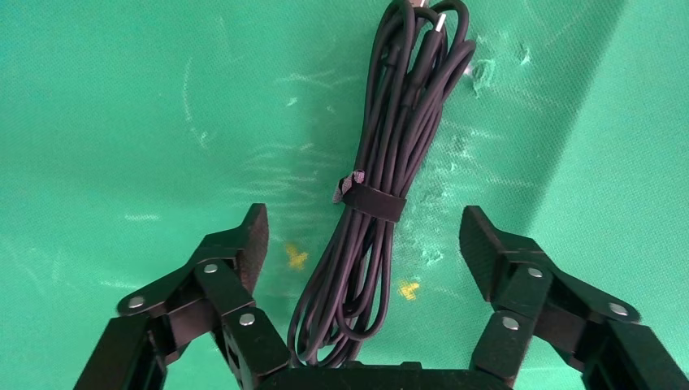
The surface at (509, 188) closer than the surface at (388, 131)?
Answer:
No.
Which of the surface at (512, 326) and the surface at (80, 111) is at the greater distance from the camera? Answer in a sentence.
Answer:
When the surface at (512, 326) and the surface at (80, 111) are compared by camera distance, the farther is the surface at (80, 111).
Let me know the depth of the surface at (535, 46). In centimeters, please. Answer in a sentence.
Answer:
The distance between the lens and the surface at (535, 46) is 16.2 centimetres.
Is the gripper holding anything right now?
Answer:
No, its jaws are open and not gripping anything.
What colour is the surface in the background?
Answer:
Green
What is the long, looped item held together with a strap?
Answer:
A bundled cable
